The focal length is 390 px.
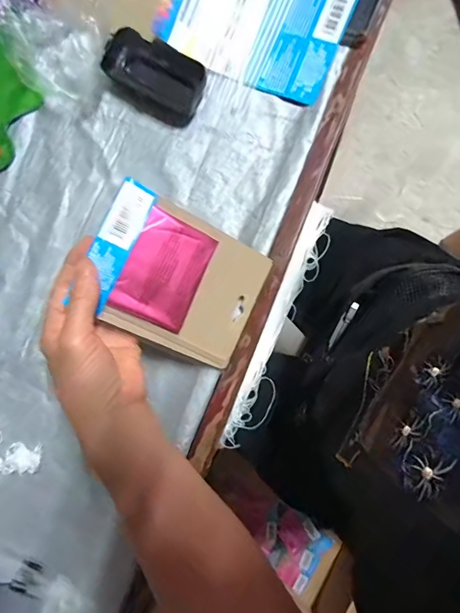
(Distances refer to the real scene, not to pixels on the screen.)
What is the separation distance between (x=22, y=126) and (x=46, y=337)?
25.9 cm

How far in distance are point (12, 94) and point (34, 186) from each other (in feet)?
0.333

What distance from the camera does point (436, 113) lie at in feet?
3.526

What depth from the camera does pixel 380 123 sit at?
3.521 ft

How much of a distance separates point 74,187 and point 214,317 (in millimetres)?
212

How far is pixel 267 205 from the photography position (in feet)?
1.261

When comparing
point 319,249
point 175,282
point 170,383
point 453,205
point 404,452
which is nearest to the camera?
point 404,452

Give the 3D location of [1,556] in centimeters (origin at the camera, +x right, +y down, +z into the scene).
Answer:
(-22.4, 24.5, 37.9)

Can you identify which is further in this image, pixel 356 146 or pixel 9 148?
pixel 356 146

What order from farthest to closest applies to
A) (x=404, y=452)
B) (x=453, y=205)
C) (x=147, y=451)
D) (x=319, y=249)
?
(x=453, y=205) > (x=319, y=249) > (x=147, y=451) > (x=404, y=452)

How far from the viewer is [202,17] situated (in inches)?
15.55

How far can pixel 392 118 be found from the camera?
1.076 metres

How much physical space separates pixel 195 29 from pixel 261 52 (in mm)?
71

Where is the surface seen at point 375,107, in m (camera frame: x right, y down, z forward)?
(0.401, -0.549, 1.068)

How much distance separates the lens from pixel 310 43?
380 mm

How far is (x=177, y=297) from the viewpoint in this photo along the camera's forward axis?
13.14 inches

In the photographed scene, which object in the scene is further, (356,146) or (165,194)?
(356,146)

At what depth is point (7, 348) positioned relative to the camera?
407 mm

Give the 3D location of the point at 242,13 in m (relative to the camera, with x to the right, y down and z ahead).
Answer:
(0.013, -0.298, 0.394)

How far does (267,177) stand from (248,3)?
0.177 m

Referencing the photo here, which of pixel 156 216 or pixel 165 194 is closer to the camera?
pixel 156 216

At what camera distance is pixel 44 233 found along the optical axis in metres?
0.415

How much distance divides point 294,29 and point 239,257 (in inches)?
9.29
